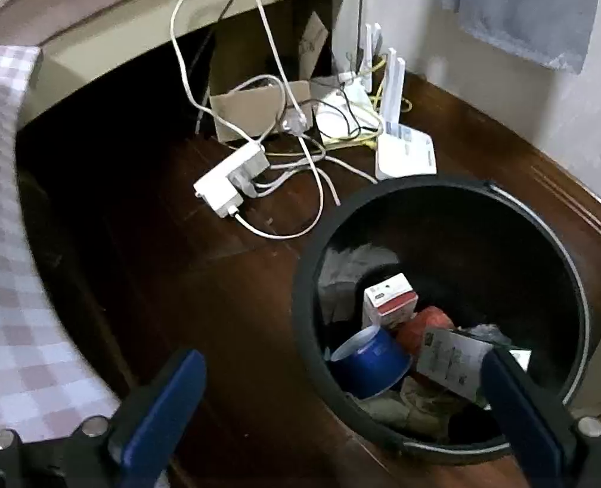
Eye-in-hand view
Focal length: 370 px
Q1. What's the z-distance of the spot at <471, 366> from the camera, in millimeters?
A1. 284mm

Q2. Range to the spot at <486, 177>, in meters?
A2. 0.61m

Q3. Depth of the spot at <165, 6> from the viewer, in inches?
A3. 17in

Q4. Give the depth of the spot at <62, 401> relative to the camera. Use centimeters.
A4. 11cm

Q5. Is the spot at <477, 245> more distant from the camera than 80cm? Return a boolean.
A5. False

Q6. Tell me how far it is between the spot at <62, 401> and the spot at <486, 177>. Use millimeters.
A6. 686mm

